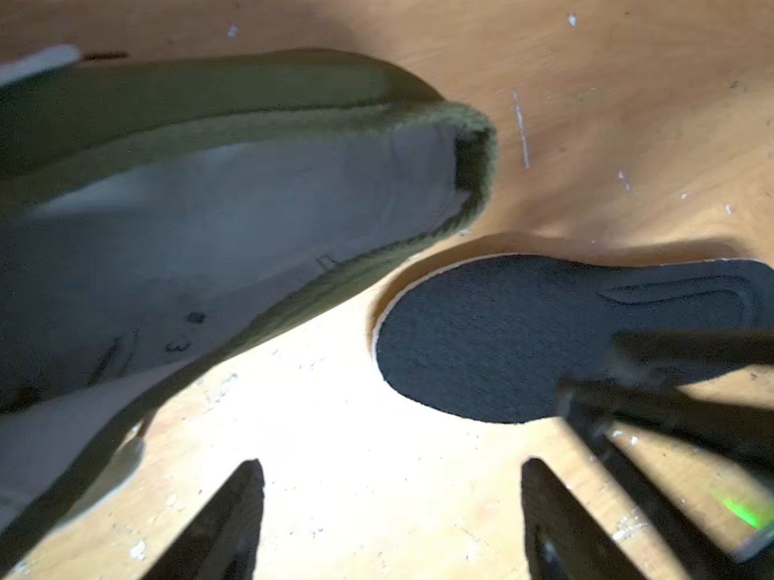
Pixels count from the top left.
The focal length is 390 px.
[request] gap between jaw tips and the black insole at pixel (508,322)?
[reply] About 10.9 centimetres
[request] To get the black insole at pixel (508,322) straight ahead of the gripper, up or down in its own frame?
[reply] Down
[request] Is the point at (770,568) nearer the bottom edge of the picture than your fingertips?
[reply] Yes
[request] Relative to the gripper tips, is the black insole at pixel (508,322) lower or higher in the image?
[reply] Higher
